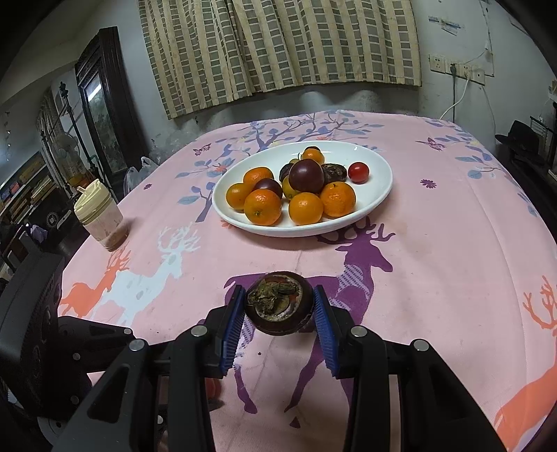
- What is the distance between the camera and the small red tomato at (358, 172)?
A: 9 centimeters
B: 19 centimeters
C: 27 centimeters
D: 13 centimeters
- C: 27 centimeters
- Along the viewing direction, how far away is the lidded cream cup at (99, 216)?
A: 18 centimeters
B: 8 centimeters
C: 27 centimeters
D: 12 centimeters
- C: 27 centimeters
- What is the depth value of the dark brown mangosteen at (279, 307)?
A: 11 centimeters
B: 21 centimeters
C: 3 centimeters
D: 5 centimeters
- A: 11 centimeters
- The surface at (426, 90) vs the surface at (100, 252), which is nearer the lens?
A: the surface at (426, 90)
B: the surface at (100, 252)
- B: the surface at (100, 252)
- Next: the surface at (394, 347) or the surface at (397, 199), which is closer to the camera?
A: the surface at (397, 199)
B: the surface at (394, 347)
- B: the surface at (394, 347)
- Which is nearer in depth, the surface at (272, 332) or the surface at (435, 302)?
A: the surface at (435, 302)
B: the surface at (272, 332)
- B: the surface at (272, 332)
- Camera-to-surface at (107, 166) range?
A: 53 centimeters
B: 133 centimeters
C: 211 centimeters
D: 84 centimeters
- B: 133 centimeters
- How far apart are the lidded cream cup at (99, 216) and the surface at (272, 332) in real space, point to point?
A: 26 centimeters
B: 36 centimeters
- B: 36 centimeters
